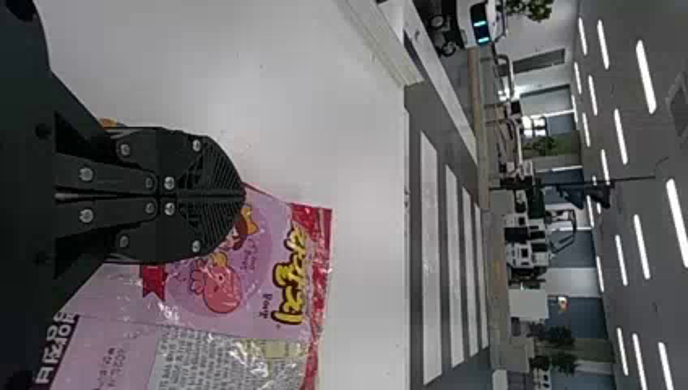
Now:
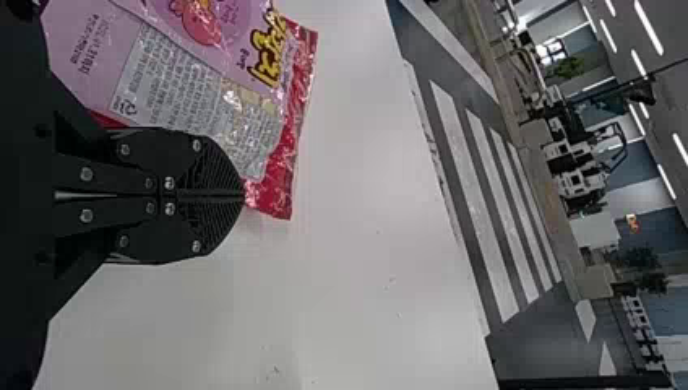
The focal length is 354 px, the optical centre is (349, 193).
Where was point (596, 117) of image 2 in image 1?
[557, 199]
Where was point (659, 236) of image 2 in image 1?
[581, 321]
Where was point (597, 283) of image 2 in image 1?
[518, 358]
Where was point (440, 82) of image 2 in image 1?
[429, 134]
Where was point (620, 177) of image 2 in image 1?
[563, 259]
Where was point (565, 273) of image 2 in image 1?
[492, 340]
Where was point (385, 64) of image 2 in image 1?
[388, 193]
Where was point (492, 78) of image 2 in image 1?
[477, 138]
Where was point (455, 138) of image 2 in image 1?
[428, 191]
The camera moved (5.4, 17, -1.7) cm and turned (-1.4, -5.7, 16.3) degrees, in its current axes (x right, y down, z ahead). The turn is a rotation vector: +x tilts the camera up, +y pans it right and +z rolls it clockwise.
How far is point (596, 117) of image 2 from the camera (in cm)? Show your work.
Match in image 1: (557, 199)
Lens distortion: small
With the camera's turn undone = (557, 199) rotated by (1.4, 5.7, -16.3) degrees = (599, 123)
Parallax in y = 123 − 117 = 6 px, too small to triangulate
Depth ≈ 1070.7 cm
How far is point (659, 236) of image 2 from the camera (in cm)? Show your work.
Match in image 1: (581, 321)
Lens distortion: small
With the camera's turn undone = (581, 321) rotated by (1.4, 5.7, -16.3) degrees = (661, 241)
Parallax in y = 241 − 236 = 5 px, too small to triangulate
Depth ≈ 1140.9 cm
